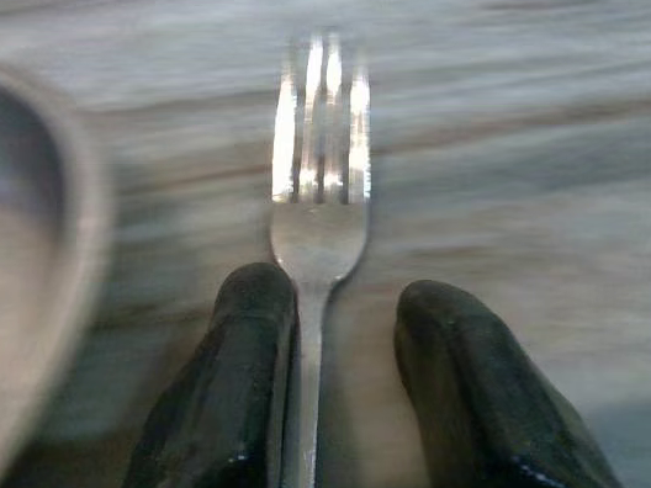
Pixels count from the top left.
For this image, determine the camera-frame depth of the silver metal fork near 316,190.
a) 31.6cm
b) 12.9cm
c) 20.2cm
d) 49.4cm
b

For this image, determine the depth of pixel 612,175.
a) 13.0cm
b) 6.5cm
a

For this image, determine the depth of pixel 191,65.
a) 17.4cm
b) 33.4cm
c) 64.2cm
a

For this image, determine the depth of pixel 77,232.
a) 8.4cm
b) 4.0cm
a

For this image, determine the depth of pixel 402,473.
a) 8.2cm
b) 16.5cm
a

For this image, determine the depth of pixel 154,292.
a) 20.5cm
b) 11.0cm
b

